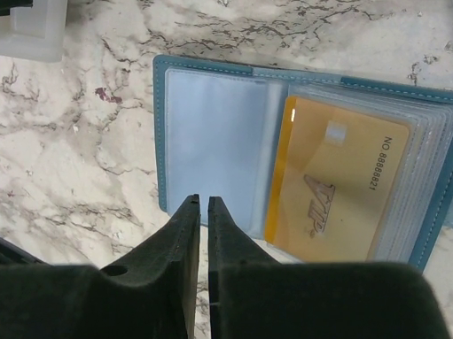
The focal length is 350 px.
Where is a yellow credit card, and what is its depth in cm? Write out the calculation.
Pixel: (338, 155)
Edge pixels: (274, 171), (387, 200)
Apparent span = sqrt((387 - 274)**2 + (200 - 171)**2) = 117 px
Physical span ~ 5.4 cm
Distance = focal length * physical span / apparent span = 350 * 5.4 / 117 = 16.2 cm
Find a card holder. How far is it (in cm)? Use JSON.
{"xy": [220, 111], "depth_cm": 18.0}
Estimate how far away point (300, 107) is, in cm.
15.7
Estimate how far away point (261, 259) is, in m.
0.078
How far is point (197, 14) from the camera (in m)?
0.189
